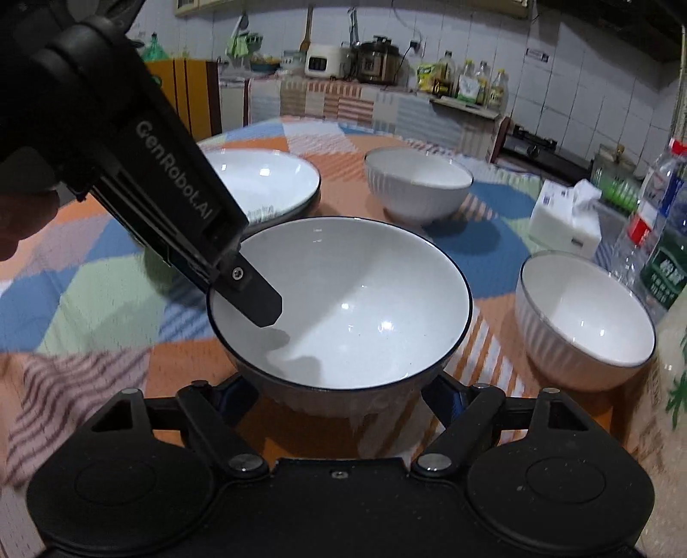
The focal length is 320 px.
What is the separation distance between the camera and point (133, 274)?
0.821ft

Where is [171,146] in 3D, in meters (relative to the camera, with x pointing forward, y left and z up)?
(0.075, 0.048, 0.044)

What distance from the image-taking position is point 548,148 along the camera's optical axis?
3.650ft

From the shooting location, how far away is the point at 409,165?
1.203ft

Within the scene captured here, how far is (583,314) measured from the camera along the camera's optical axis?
20.9cm

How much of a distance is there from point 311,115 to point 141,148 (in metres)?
1.611

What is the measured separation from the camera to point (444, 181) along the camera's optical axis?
0.350m

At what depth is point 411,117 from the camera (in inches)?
46.87

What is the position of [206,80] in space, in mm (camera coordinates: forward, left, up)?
(632, 346, 563)

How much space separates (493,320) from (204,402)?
0.233m

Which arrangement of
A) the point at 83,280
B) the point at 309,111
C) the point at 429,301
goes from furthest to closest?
the point at 309,111
the point at 83,280
the point at 429,301

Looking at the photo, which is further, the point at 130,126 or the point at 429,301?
the point at 429,301

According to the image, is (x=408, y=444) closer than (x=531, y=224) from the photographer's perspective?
Yes

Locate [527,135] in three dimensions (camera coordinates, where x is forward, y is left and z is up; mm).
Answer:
(1157, -859, 755)

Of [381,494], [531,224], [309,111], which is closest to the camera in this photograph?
[381,494]

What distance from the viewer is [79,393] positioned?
0.161 meters

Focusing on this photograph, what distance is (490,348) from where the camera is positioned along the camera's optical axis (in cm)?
22.3

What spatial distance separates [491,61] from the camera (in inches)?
45.18

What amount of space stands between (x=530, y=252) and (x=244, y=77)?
1.895 metres

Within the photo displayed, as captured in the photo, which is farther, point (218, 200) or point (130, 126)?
point (218, 200)

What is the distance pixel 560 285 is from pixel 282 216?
9.17 inches

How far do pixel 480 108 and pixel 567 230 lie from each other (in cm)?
122.4

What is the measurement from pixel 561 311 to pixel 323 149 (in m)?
0.460
